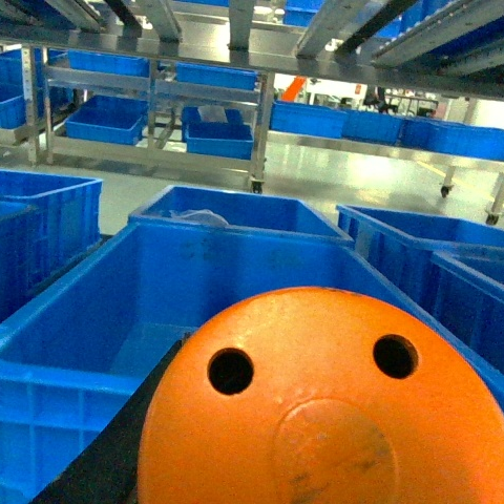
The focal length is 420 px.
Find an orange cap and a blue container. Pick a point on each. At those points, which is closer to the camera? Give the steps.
Orange cap: pixel (312, 396), depth ≈ 6.7 cm
Blue container: pixel (65, 200), depth ≈ 82.7 cm
Depths: 6.7 < 82.7
Closer to the camera: orange cap
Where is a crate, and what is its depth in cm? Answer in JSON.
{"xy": [54, 382], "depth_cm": 21.0}
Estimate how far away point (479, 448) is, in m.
0.062
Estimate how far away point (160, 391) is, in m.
0.075
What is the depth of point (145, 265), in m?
0.615
